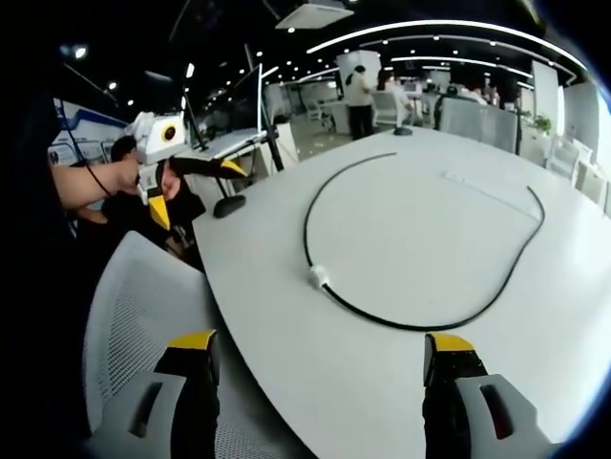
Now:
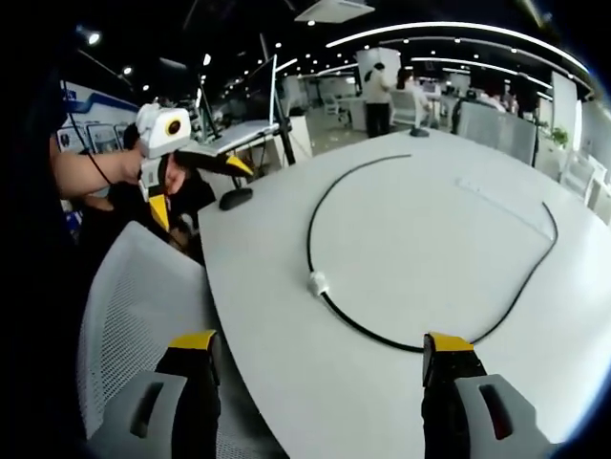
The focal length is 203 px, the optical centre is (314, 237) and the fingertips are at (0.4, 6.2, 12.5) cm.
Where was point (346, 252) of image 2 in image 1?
[341, 247]
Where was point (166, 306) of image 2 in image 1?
[169, 312]
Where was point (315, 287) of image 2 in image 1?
[316, 280]
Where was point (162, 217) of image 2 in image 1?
[163, 217]
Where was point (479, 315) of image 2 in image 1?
[471, 295]
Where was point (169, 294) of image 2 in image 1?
[170, 300]
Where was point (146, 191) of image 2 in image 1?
[145, 194]
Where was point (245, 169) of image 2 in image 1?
[241, 172]
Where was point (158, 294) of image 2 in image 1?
[160, 300]
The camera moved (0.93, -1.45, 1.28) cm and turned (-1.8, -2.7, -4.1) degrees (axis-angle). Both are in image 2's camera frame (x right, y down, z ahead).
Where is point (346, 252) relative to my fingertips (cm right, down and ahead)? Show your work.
Same point in image 1: (341, 247)
Lens distortion: small
With the camera's turn undone = (341, 247) rotated by (1.8, 2.7, 4.1) degrees = (350, 243)
Parallax in y = 243 - 252 = -9 px, too small to triangulate
Depth ≈ 31.0 cm
Right of the camera = (x - centre x) · depth / focal length = (346 - 314) · 31.0 / 203 = 4.9 cm
Down from the camera = (y - centre y) · depth / focal length = (252 - 237) · 31.0 / 203 = 2.3 cm
From the fingertips = (right, down, depth) - fingertips = (4.9, 2.3, 31.0) - (0.4, 6.2, 12.5) = (4.5, -3.9, 18.5) cm
Would the fingertips close on that exact spot? no
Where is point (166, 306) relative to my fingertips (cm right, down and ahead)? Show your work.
Same point in image 1: (169, 312)
Lens distortion: too large to triangulate
Depth ≈ 22.7 cm
Right of the camera ≈ -21.7 cm
Down from the camera ≈ 10.1 cm
From the fingertips = (right, down, depth) - fingertips = (-21.7, 10.1, 22.7) - (0.4, 6.2, 12.5) = (-22.1, 3.9, 10.2) cm
Would the fingertips close on that exact spot? no
